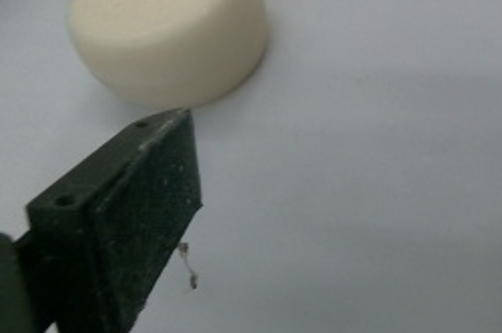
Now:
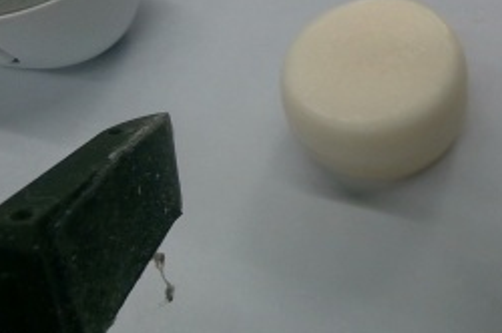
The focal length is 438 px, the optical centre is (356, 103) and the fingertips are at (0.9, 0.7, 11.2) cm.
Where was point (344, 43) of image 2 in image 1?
out of view
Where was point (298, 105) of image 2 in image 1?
[79, 34]
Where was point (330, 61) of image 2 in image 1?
out of view
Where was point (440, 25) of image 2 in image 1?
out of view
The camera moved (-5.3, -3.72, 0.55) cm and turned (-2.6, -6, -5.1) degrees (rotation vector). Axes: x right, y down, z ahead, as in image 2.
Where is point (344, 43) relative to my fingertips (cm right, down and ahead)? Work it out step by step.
Match in image 1: out of view, so can't triangulate
Estimated depth: about 15.2 cm
Right of the camera = (x - centre x) * depth / focal length = (344 - 356) * 15.2 / 438 = -0.4 cm
Down from the camera = (y - centre y) * depth / focal length = (43 - 103) * 15.2 / 438 = -2.1 cm
From the fingertips = (right, down, depth) - fingertips = (-0.4, -2.1, 15.2) - (0.9, 0.7, 11.2) = (-1.3, -2.8, 4.0) cm
Between the fingers? no
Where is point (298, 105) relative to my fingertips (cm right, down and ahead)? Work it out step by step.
Match in image 1: (79, 34)
Lens distortion: small
Corrected for the turn = (79, 34) rotated by (2.6, 6, 5.1) degrees = (145, -3)
Shift in x = 145 - 298 = -153 px
Pixels from centre = 145 - 356 = -211 px
Depth = (focal length * move right - pixels from centre * move ahead) / shift = (438 * (-5.3) - (-211) * 0.55) / (-153) = (-2321.4 - (-116.05)) / (-153) = -2205.35 / (-153) = 14.4 cm
Right of the camera = (x - centre x) * depth / focal length = (298 - 356) * 14.4 / 438 = -1.9 cm
Down from the camera = (y - centre y) * depth / focal length = (105 - 103) * 14.4 / 438 = 0.1 cm
From the fingertips = (right, down, depth) - fingertips = (-1.9, 0.1, 14.4) - (0.9, 0.7, 11.2) = (-2.8, -0.6, 3.2) cm
Between the fingers? no
